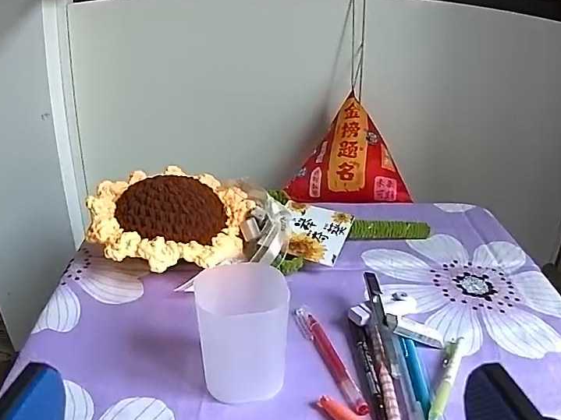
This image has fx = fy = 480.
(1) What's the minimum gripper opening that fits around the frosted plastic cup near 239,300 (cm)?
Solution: 6.5 centimetres
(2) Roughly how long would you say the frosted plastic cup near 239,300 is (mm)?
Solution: 112 millimetres
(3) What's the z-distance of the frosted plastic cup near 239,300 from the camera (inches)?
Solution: 15.2 inches
